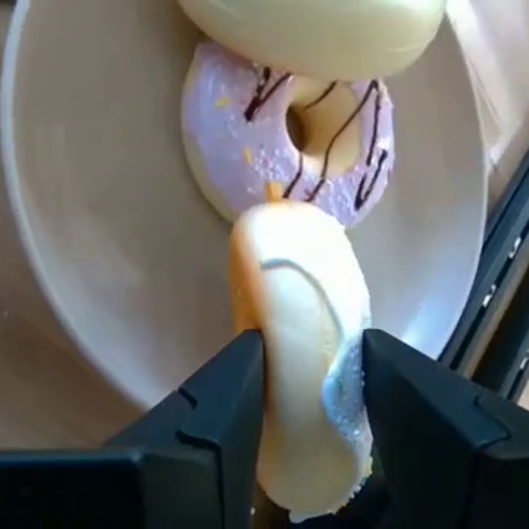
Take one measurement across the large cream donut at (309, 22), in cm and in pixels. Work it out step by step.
Physical size ≈ 6.0 cm
Edges: (216, 41), (429, 41)
Size in the image = 429 - 216 = 213 px
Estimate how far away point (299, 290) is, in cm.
10.4
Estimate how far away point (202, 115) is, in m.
0.145
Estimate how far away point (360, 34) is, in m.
0.124
